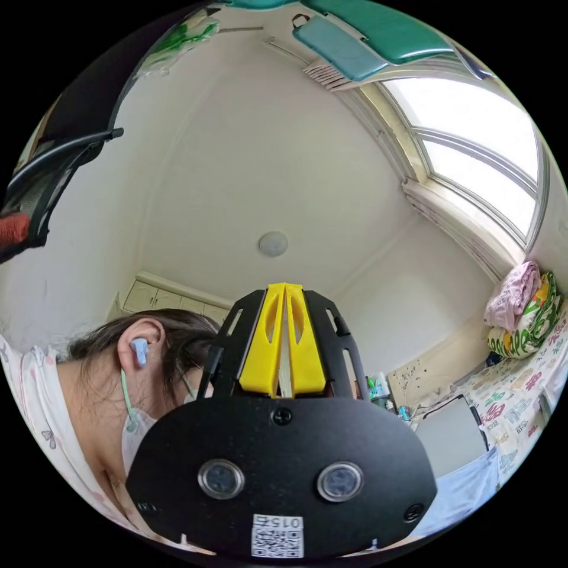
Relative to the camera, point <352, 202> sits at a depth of 337.4 cm.
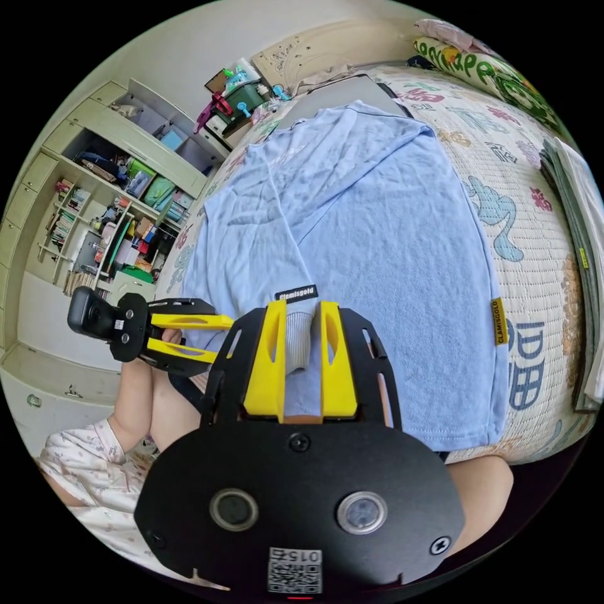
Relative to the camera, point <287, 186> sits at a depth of 44.6 cm.
